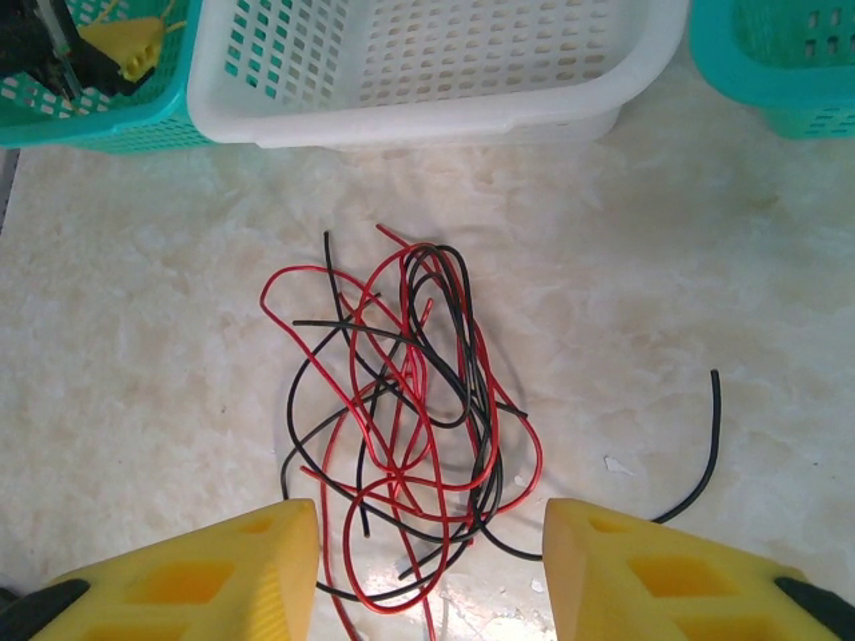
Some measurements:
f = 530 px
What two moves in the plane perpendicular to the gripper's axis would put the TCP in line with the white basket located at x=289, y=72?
Left by 9.1 centimetres and up by 7.3 centimetres.
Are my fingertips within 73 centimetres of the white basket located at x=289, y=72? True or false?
True.
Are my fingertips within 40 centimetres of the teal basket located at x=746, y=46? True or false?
True.
